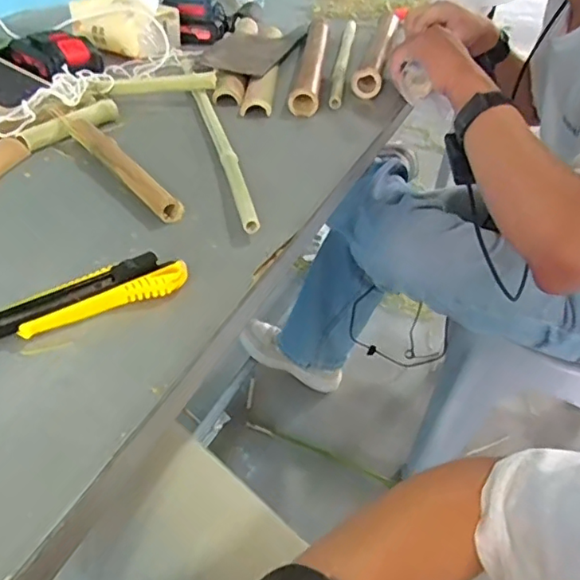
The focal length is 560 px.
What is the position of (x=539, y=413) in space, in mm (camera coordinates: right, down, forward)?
(627, 311, 1411)

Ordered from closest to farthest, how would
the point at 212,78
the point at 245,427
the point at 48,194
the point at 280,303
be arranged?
1. the point at 48,194
2. the point at 212,78
3. the point at 245,427
4. the point at 280,303

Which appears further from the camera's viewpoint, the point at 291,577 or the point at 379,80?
the point at 379,80

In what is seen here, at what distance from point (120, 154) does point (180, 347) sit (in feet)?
0.770

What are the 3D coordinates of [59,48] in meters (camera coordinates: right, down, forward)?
(-0.281, -0.294, 0.685)

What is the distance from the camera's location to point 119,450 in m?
0.291

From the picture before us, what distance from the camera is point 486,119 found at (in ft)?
1.918

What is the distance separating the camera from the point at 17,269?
40.8cm

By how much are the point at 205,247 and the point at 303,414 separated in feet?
3.199

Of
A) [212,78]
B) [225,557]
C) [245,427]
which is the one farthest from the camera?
[245,427]

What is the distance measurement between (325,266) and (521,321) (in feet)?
1.393

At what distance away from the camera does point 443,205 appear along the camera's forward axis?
0.835 m

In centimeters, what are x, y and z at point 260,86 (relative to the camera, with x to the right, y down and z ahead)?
(-3.7, -25.1, 69.4)

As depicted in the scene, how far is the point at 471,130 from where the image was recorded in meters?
0.599

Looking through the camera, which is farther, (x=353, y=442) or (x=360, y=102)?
(x=353, y=442)

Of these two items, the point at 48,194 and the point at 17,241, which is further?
the point at 48,194

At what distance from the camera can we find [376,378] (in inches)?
55.67

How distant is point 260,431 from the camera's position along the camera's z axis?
1303 millimetres

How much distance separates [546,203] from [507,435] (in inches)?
42.73

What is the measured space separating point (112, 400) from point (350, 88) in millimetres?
541

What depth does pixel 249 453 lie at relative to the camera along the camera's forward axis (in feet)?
4.146

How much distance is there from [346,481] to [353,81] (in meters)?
0.839

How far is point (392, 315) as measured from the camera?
1558 mm
